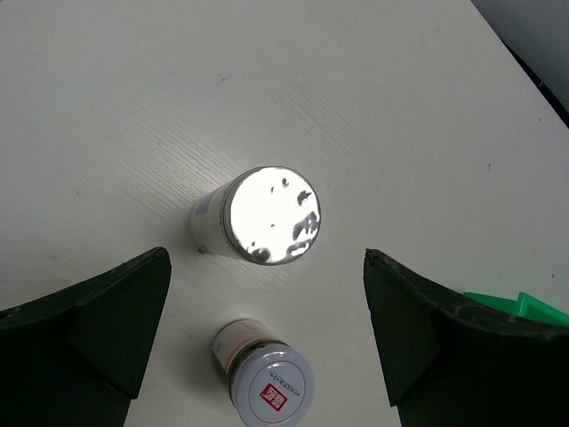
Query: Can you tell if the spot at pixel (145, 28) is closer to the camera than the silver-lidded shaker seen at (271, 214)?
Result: no
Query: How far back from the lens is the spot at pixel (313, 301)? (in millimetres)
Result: 370mm
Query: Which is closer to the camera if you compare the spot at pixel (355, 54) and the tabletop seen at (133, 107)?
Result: the tabletop seen at (133, 107)
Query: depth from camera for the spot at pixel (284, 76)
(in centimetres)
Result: 36.9cm
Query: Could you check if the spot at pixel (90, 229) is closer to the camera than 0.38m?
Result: yes
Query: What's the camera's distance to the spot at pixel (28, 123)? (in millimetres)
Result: 281mm
